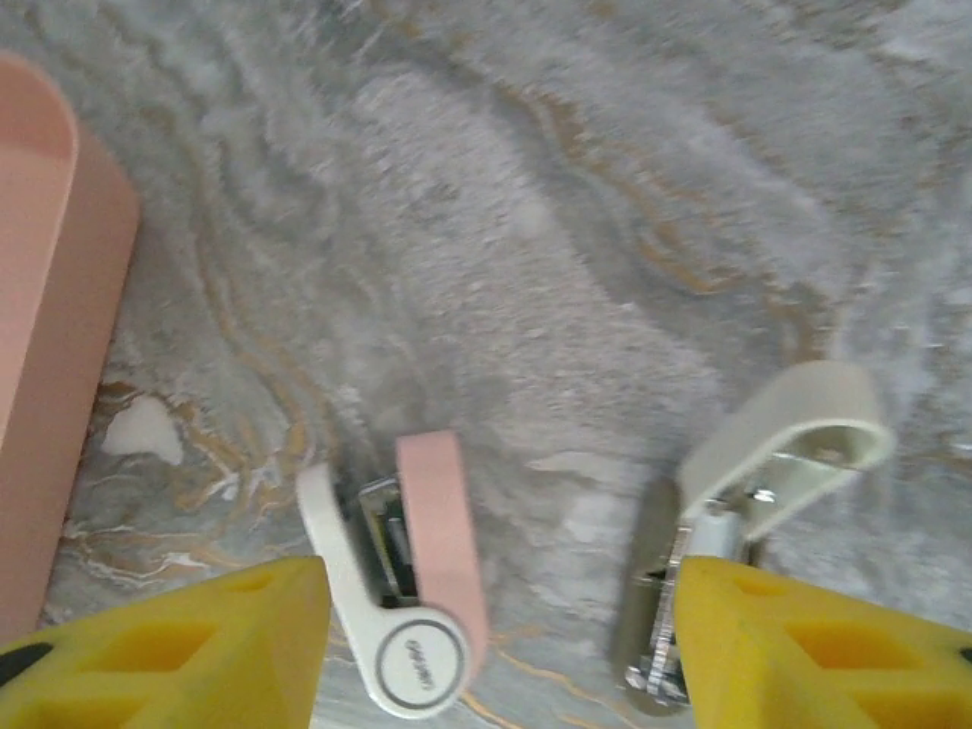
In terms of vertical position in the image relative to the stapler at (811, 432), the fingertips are further down.
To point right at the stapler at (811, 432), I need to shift 6.3 cm to the right and 0.8 cm up.
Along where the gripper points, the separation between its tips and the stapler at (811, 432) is 3.4 cm.
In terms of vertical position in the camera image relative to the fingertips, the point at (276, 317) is further up.
